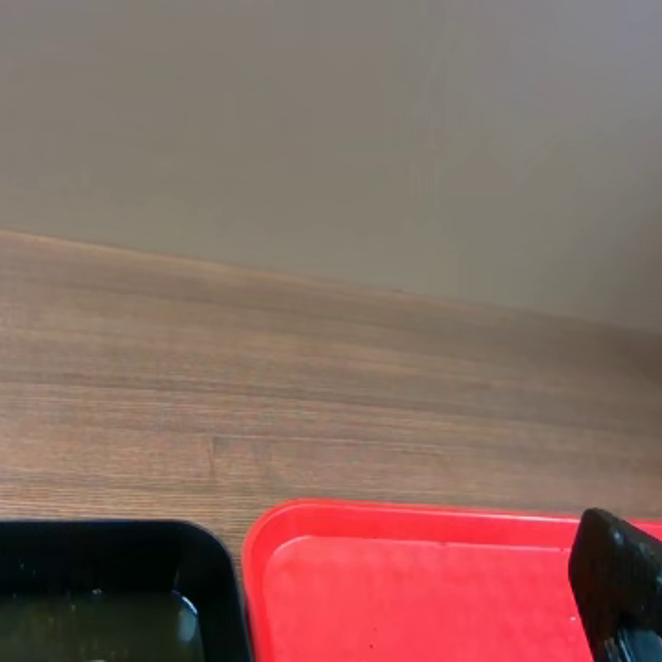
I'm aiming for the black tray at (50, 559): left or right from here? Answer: left
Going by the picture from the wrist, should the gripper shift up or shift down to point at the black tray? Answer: down
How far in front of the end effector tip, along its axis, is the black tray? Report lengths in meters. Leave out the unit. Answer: 0.114
